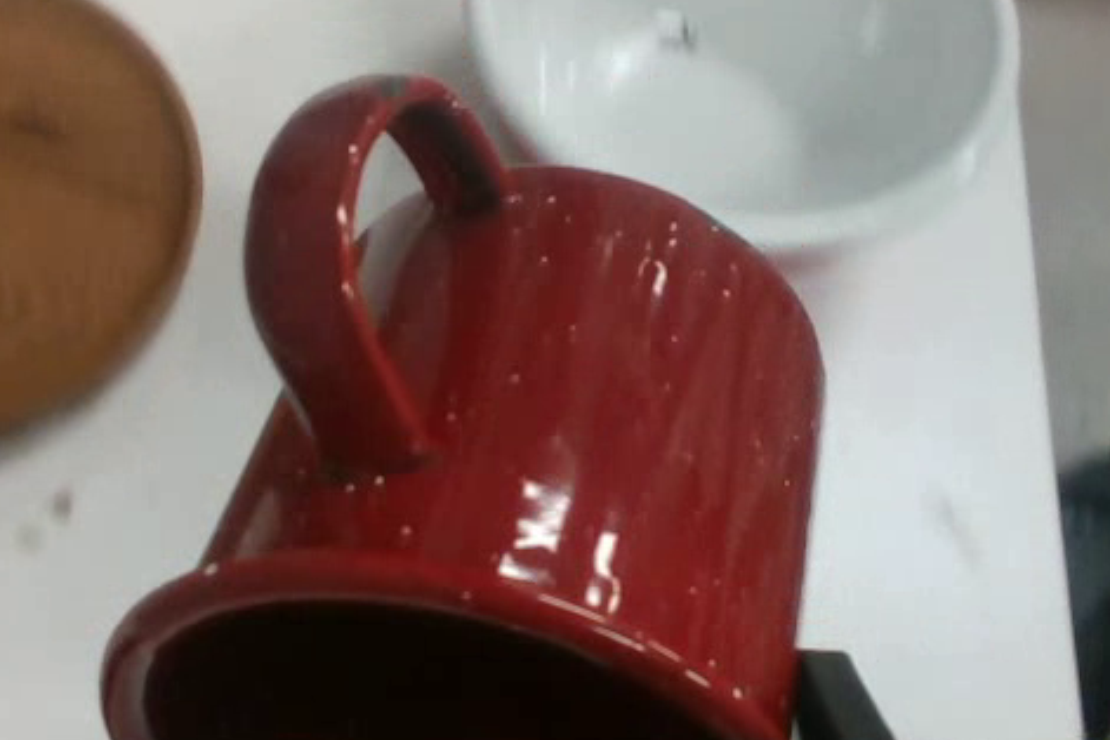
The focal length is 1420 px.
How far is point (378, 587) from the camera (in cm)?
13.1
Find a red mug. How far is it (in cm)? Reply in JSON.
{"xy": [514, 543], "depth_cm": 13.5}
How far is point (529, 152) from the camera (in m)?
0.363
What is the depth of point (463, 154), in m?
0.164
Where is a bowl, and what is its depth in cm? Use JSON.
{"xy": [802, 71], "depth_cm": 44.9}
